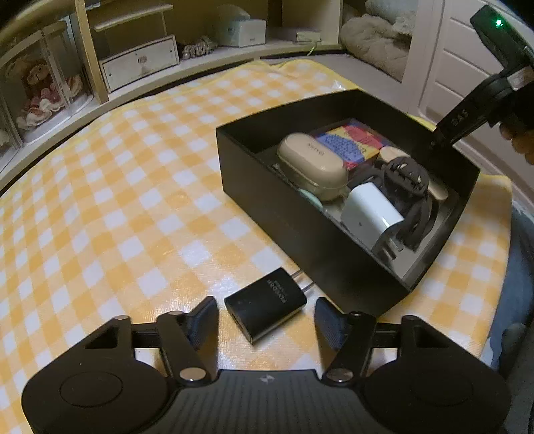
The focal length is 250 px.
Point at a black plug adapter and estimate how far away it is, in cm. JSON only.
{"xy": [265, 305], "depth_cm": 14.9}
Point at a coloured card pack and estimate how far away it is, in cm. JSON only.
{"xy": [350, 141], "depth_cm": 25.3}
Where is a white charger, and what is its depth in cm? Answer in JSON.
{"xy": [370, 213], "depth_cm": 17.2}
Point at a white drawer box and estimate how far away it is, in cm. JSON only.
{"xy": [140, 61], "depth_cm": 36.1}
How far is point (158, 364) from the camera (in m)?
0.135
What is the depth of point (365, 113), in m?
0.261
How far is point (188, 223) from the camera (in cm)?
20.3
